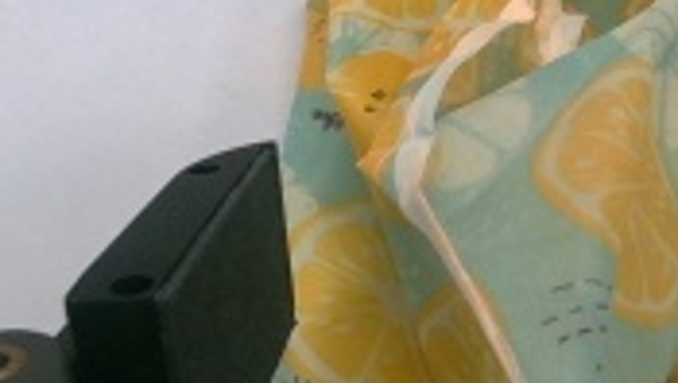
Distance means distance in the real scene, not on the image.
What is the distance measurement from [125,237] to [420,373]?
3.51 inches

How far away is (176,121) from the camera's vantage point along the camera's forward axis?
222mm

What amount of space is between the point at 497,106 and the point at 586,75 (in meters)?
0.02

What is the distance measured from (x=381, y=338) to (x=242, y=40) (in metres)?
0.11

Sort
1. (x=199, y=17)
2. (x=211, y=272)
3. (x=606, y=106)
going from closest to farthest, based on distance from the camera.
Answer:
(x=211, y=272) → (x=606, y=106) → (x=199, y=17)

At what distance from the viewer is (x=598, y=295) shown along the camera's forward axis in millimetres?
120

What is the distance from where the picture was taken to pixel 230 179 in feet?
0.33

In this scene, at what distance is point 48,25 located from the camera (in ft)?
0.78

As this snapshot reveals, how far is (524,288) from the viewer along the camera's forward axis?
12.2 cm

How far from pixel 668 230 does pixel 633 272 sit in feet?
0.05

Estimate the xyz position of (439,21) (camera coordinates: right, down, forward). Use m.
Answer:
(0.024, -0.040, 0.198)

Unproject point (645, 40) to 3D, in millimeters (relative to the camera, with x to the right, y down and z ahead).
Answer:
(60, -30, 160)

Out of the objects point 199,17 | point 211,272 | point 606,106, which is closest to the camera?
point 211,272

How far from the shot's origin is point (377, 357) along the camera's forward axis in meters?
0.17

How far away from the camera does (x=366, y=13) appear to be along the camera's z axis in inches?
7.70

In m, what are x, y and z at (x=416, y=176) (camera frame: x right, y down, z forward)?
(0.012, -0.002, 0.132)

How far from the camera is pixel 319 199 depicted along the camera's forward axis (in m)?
0.19

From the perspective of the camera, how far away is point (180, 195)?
0.318 feet

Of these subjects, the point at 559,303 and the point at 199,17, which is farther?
the point at 199,17

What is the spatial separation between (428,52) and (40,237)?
96mm

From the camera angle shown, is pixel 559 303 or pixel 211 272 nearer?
pixel 211 272

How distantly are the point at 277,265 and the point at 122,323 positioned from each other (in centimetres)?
3.7
